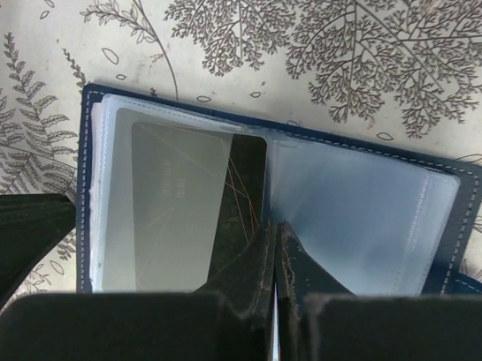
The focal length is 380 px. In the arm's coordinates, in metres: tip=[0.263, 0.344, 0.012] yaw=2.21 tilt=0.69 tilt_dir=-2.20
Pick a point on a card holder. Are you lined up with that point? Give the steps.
Card holder: at (406, 194)
Going straight down, the gripper lands at: (280, 225)
Offset right in the image ~ 0.048 m
Offset up in the image ~ 0.016 m
Image right, in the arm's axes = (cos(yaw), sin(yaw)) = (cos(2.21), sin(2.21)) = (-0.597, 0.803)
Image up, in the arm's axes = (-sin(yaw), cos(yaw)) = (-0.803, -0.597)
Move = offset right * image right + offset up * image up = 0.048 * (-0.597, 0.803) + 0.016 * (-0.803, -0.597) = (-0.042, 0.029) m
Goal = tip + move = (0.263, 0.344) + (-0.042, 0.029) = (0.221, 0.373) m
Distance to move = sqrt((-0.042)**2 + 0.029**2) = 0.051 m
Lined up (within 0.02 m)? 0.051 >= 0.02, so no
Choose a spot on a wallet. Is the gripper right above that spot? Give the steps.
Wallet: at (195, 172)
Going straight down, the gripper lands at: (280, 225)
Offset right in the image ~ -0.034 m
Offset up in the image ~ 0.021 m
Image right, in the arm's axes = (cos(yaw), sin(yaw)) = (cos(2.21), sin(2.21)) = (-0.597, 0.803)
Image up, in the arm's axes = (-sin(yaw), cos(yaw)) = (-0.803, -0.597)
Move = offset right * image right + offset up * image up = -0.034 * (-0.597, 0.803) + 0.021 * (-0.803, -0.597) = (0.003, -0.040) m
Goal = tip + move = (0.263, 0.344) + (0.003, -0.040) = (0.266, 0.304) m
Distance to move = sqrt(0.003**2 + (-0.040)**2) = 0.040 m
Lined up (within 0.02 m)? 0.040 >= 0.02, so no
